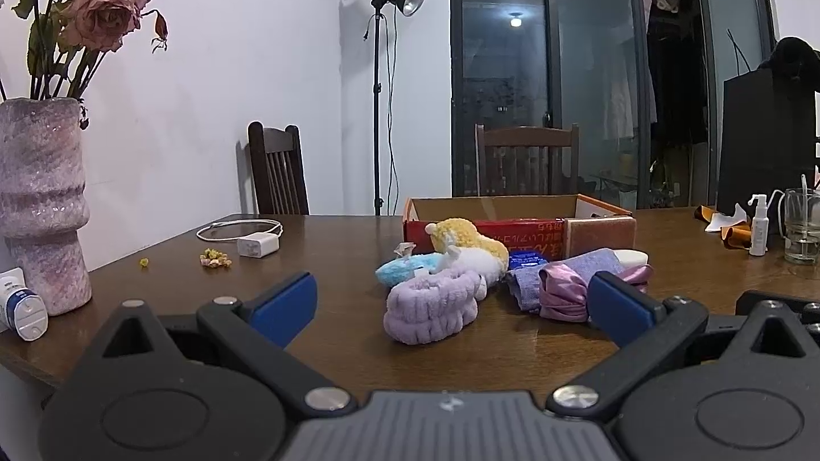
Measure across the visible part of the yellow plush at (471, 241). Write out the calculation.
Real size ≈ 10.3 cm
Opposite edges: (426, 228), (508, 252)
Size in the image = sqrt((508 - 426)^2 + (252 - 228)^2) = 85 px
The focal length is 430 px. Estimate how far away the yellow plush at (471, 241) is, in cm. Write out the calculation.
Depth = focal length * real size / size in the image = 430 * 10.3 / 85 = 52.1 cm
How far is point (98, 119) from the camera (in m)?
0.488
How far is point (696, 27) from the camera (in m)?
2.450
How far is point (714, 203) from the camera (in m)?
2.475
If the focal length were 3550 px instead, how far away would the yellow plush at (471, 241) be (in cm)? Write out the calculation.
Depth = focal length * real size / size in the image = 3550 * 10.3 / 85 = 430.2 cm
